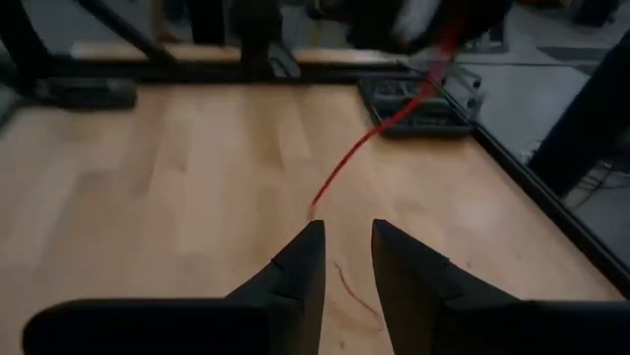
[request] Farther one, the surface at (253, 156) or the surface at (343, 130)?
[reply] surface at (343, 130)
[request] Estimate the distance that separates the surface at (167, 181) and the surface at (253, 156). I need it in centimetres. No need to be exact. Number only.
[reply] 12
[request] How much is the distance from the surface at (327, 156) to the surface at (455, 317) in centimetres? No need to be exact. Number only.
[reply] 43
